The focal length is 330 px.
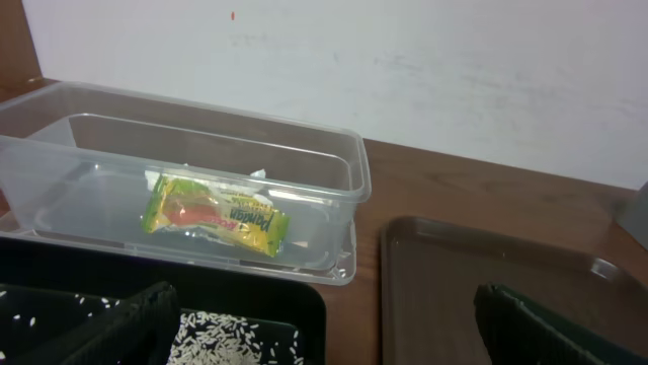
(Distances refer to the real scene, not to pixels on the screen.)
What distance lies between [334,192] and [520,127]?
494 mm

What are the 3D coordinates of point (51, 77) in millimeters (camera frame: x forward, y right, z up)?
(599, -508, 195)

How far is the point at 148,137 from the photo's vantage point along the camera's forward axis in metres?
0.369

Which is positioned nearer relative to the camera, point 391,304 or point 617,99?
point 391,304

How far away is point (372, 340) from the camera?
26.7 cm

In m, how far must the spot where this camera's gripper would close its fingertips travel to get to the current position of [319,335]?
0.169

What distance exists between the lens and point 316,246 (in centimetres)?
29.3

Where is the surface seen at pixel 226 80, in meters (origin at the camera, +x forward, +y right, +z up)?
(0.584, -0.179, 0.183)

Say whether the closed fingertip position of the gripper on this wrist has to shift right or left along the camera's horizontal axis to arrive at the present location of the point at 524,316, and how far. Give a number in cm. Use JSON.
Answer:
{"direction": "right", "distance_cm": 4.6}

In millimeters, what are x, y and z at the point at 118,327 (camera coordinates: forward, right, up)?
(69, -44, -31)

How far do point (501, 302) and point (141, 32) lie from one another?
65.6 centimetres

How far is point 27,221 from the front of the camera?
29.0 centimetres

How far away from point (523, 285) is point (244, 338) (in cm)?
29.1

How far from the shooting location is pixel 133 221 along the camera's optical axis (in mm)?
282

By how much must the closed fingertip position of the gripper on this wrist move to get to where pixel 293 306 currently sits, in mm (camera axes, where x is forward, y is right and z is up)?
(161, -25, -62)

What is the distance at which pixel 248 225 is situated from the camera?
279 mm

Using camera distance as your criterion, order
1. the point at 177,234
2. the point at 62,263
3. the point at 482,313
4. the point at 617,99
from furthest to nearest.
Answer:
the point at 617,99, the point at 177,234, the point at 62,263, the point at 482,313

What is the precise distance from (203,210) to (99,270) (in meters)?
0.085

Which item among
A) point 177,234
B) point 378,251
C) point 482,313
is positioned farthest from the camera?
point 378,251

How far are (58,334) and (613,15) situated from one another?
771 mm

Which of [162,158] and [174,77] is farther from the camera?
[174,77]

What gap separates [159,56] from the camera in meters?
0.569

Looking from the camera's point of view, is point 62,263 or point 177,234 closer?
point 62,263

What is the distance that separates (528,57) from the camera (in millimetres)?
534

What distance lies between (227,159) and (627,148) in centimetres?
70.4

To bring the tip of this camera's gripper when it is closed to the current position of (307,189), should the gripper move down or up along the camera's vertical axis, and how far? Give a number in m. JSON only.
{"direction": "up", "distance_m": 0.029}

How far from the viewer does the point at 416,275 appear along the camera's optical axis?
335 millimetres
